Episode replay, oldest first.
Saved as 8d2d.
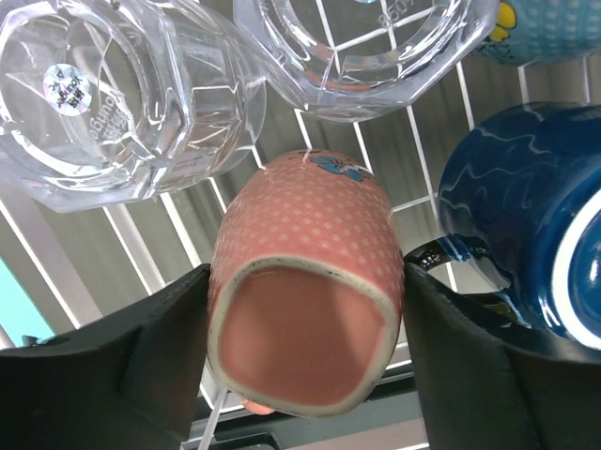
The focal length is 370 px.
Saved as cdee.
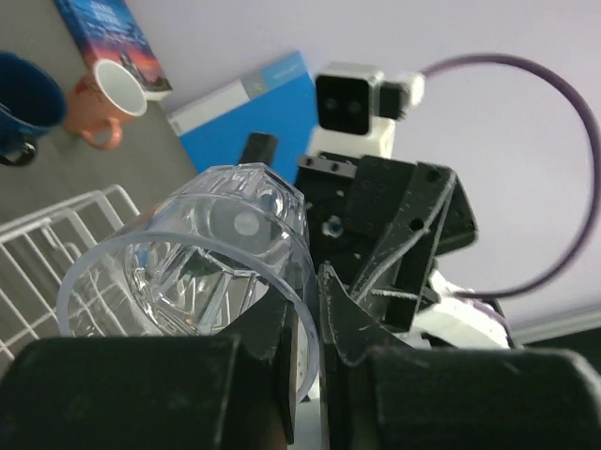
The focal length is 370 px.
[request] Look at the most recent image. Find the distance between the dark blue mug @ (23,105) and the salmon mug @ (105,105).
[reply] 9 cm
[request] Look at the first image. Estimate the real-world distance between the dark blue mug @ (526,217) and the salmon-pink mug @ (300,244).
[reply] 7 cm
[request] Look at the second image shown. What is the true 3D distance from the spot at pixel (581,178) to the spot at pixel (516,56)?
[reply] 26 cm
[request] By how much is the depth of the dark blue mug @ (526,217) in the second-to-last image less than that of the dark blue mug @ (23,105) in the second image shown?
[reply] 33 cm
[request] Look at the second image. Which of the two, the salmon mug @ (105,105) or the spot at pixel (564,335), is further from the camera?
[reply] the spot at pixel (564,335)
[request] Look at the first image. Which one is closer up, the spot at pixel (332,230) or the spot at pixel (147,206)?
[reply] the spot at pixel (332,230)
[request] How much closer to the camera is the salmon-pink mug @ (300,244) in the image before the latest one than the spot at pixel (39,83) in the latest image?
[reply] 33 cm
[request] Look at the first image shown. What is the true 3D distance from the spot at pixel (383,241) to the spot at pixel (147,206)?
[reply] 18 cm
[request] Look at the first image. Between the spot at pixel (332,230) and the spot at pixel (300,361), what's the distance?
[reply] 4 cm
